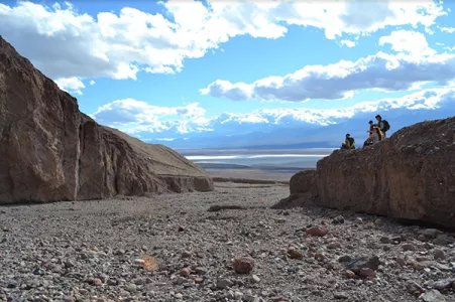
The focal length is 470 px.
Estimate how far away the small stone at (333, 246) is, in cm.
708.6
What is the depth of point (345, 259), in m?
6.275
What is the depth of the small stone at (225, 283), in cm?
544.5
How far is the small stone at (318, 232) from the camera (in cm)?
803.1
